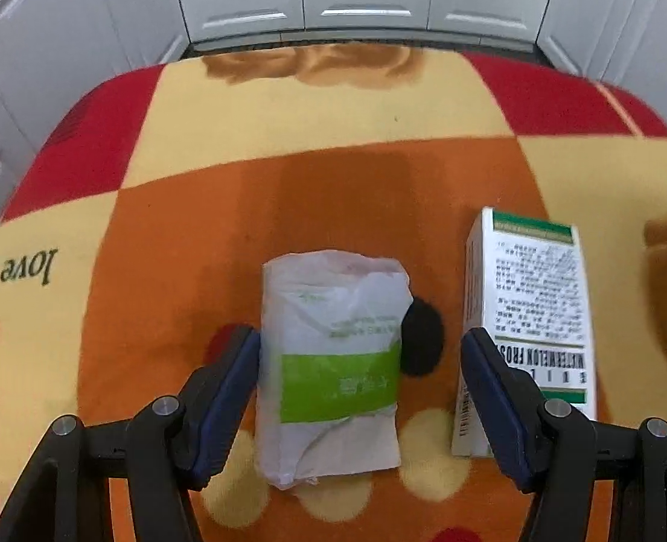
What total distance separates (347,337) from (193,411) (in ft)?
0.173

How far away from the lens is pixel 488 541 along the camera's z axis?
0.108 m

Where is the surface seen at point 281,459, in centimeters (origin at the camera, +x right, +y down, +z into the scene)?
(-1.7, 5.9, 10.5)

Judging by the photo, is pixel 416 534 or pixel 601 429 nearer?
pixel 601 429

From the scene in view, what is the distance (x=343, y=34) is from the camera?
1178mm

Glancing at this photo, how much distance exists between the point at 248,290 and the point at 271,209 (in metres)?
0.046

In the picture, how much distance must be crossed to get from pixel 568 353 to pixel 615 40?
1129 mm

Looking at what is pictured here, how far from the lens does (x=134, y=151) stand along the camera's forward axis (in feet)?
0.716

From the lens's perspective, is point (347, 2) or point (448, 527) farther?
point (347, 2)

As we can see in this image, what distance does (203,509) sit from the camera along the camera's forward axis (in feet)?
0.391

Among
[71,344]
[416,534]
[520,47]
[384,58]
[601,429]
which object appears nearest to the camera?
[601,429]

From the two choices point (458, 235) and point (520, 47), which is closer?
point (458, 235)

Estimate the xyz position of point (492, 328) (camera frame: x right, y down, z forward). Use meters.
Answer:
(0.056, 0.021, 0.123)

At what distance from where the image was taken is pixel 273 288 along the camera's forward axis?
0.115 metres

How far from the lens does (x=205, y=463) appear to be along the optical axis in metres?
0.069

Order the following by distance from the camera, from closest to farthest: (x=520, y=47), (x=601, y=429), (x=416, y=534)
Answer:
(x=601, y=429)
(x=416, y=534)
(x=520, y=47)

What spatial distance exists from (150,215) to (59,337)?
8.7cm

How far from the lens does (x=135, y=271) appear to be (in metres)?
0.174

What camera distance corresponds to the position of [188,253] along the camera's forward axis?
17.7 centimetres

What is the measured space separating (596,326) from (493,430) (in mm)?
111

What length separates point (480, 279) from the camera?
136 mm

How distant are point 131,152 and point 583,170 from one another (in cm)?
30.1

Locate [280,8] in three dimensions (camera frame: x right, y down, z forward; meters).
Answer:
(-0.208, -0.929, 1.078)
